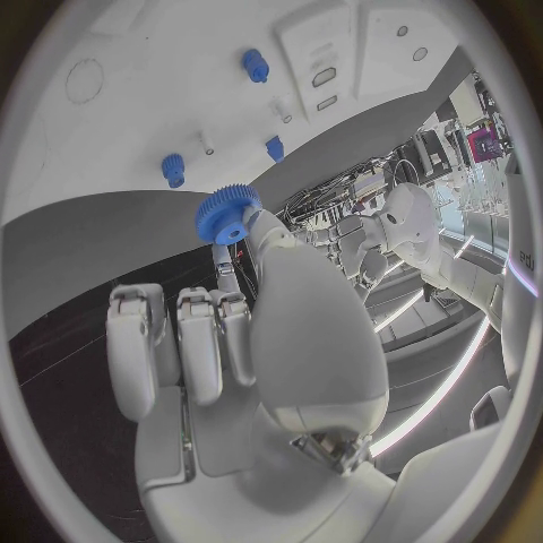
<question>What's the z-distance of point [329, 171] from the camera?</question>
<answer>16.2 in.</answer>
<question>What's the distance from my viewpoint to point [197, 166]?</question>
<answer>5.8 in.</answer>
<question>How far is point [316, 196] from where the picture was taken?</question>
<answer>23.1 in.</answer>
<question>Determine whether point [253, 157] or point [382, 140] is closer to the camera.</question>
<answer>Point [253, 157].</answer>
